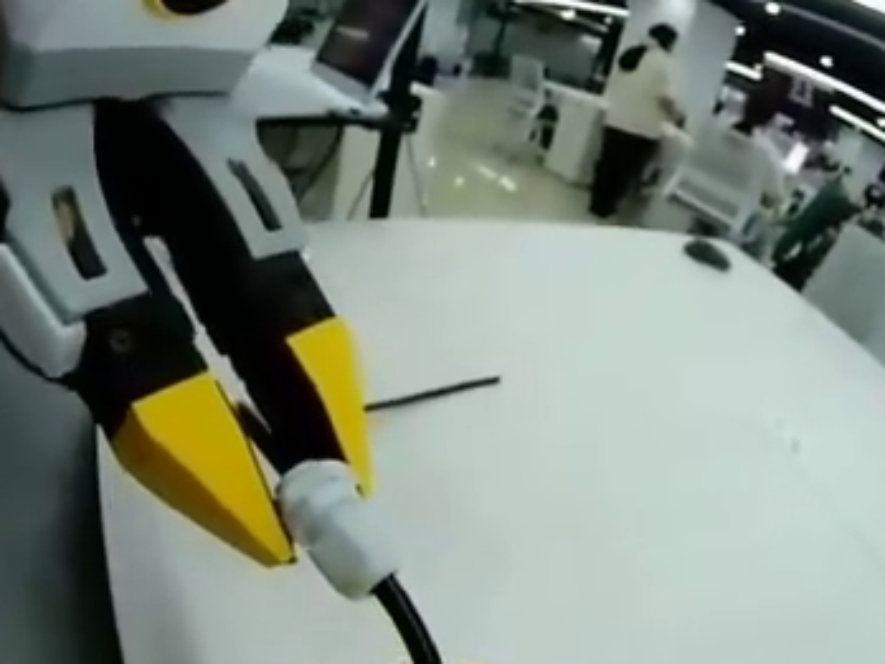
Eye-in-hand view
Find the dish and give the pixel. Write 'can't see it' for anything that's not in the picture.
can't see it
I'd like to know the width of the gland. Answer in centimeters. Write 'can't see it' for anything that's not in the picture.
2.0 centimeters
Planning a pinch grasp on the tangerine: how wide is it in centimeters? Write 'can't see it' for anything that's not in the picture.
can't see it
